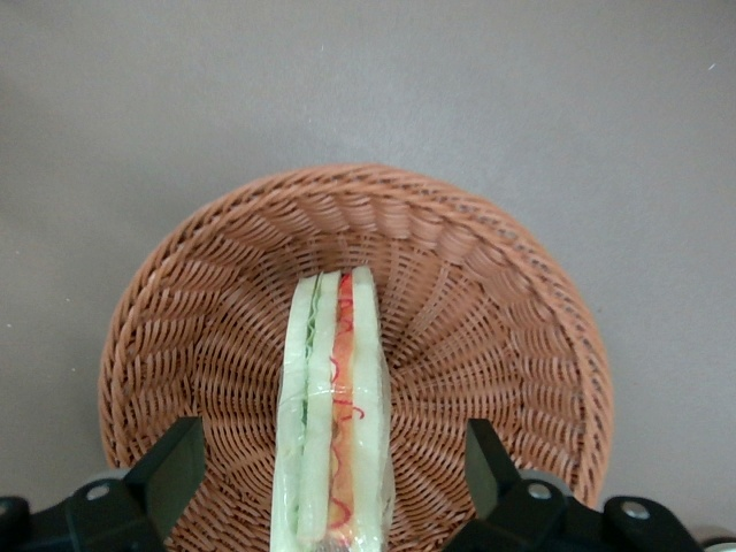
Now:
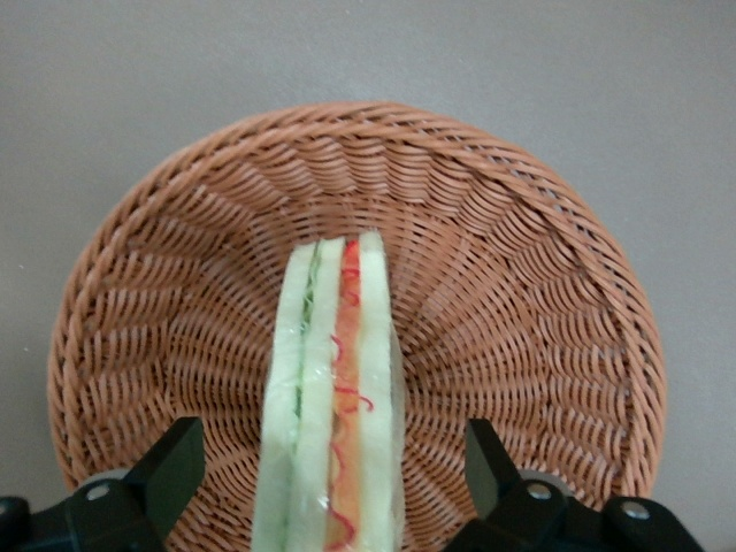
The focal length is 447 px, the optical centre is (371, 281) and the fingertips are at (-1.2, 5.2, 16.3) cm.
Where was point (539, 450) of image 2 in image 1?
[515, 446]
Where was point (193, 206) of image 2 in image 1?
[214, 250]
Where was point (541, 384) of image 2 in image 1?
[514, 389]
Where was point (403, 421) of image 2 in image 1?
[390, 425]
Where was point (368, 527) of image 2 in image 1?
[360, 510]
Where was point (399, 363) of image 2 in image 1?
[387, 378]
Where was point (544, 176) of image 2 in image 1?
[503, 221]
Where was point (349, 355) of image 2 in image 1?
[344, 373]
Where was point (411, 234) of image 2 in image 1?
[397, 265]
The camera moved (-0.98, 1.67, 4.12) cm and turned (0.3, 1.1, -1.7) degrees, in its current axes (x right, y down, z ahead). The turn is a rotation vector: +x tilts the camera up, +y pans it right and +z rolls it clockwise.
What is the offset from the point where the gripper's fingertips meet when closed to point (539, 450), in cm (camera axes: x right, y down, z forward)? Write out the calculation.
In image 1: (515, 446)
Lens distortion: small
With the camera's turn undone = (515, 446) rotated by (-0.3, -1.1, 1.7) degrees = (501, 452)
Disparity in x = 501 - 539 = -38 px
Pixels from centre = 501 - 371 = 130 px
Depth = (focal length * move right - pixels from centre * move ahead) / disparity = (447 * (-0.98) - 130 * 4.12) / (-38) = (-438.06 - 535.6) / (-38) = -973.66 / (-38) = 25.6 cm
Right of the camera = (x - centre x) * depth / focal length = (539 - 371) * 25.6 / 447 = 9.6 cm
Down from the camera = (y - centre y) * depth / focal length = (450 - 281) * 25.6 / 447 = 9.7 cm
From the fingertips = (right, down, depth) - fingertips = (9.6, 9.7, 25.6) - (-1.2, 5.2, 16.3) = (10.8, 4.5, 9.3) cm
Between the fingers? no
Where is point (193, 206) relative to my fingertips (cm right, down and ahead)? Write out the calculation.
In image 1: (214, 250)
Lens distortion: small
With the camera's turn undone = (214, 250) rotated by (-0.3, -1.1, 1.7) degrees = (205, 247)
Disparity in y = 247 - 206 = 41 px
Pixels from centre = 247 - 281 = -34 px
Depth = (focal length * move down - pixels from centre * move ahead) / disparity = (447 * 1.67 - (-34) * 4.12) / 41 = (746.49 - (-140.08)) / 41 = 886.57 / 41 = 21.6 cm
Right of the camera = (x - centre x) * depth / focal length = (193 - 371) * 21.6 / 447 = -8.6 cm
Down from the camera = (y - centre y) * depth / focal length = (206 - 281) * 21.6 / 447 = -3.6 cm
From the fingertips = (right, down, depth) - fingertips = (-8.6, -3.6, 21.6) - (-1.2, 5.2, 16.3) = (-7.4, -8.8, 5.3) cm
Between the fingers? no
